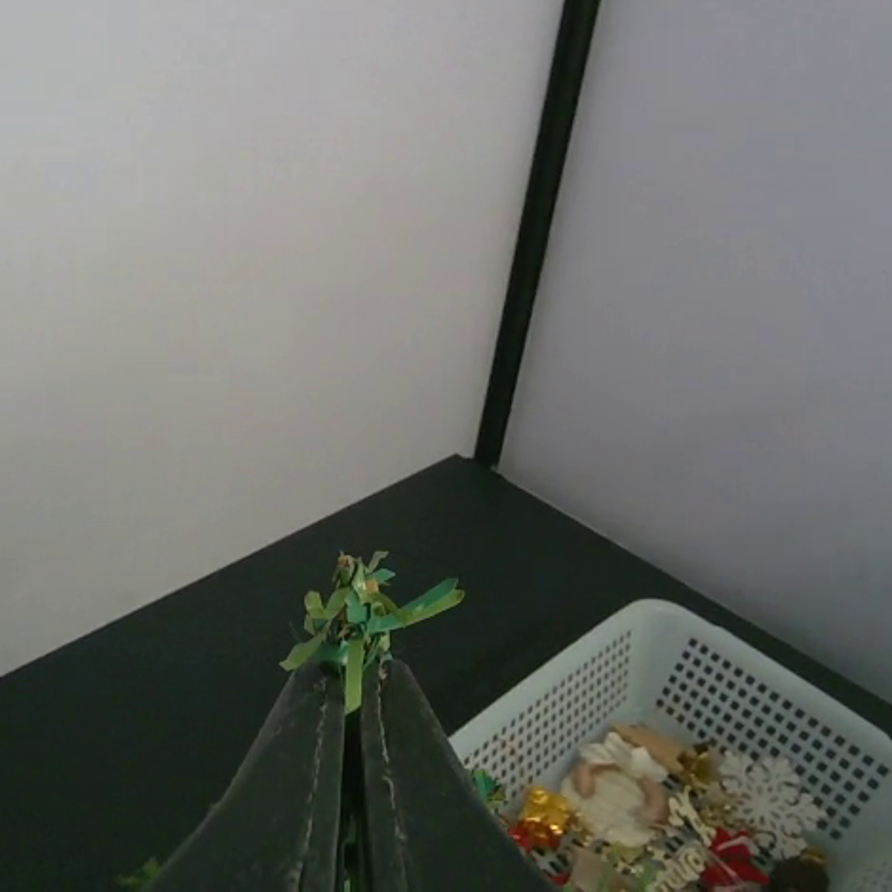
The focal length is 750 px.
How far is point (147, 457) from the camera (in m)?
0.674
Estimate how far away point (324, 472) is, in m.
0.863
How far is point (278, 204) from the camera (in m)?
0.648
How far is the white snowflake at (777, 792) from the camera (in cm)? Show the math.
Real span ≈ 5.9 cm
Opposite edges: (738, 818), (799, 779)
Span in the image = √((799 − 738)² + (818 − 779)²) = 72 px
Depth = focal length × real span / span in the image = 750 × 5.9 / 72 = 61.5 cm
